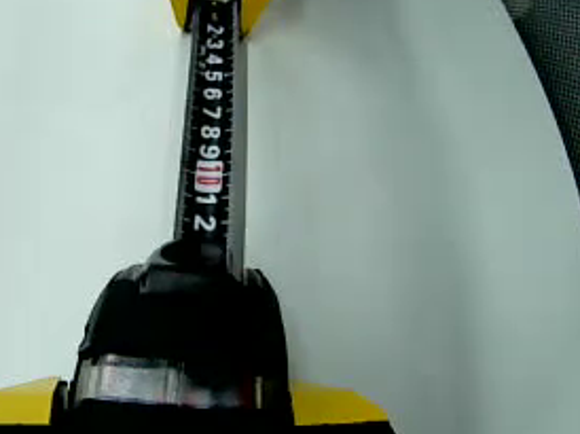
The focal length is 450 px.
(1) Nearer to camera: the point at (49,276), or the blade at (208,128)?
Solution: point at (49,276)
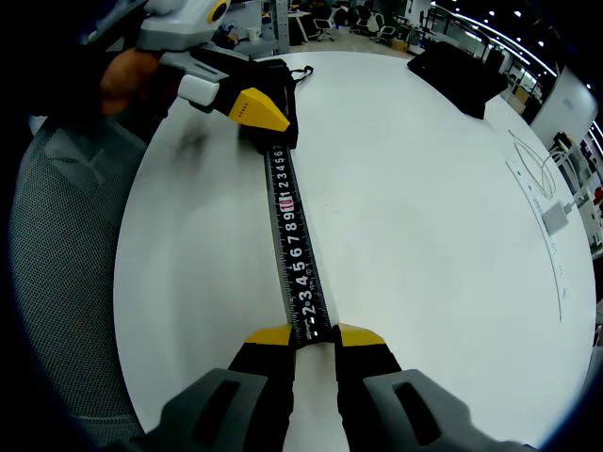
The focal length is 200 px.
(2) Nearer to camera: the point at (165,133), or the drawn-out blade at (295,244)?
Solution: drawn-out blade at (295,244)
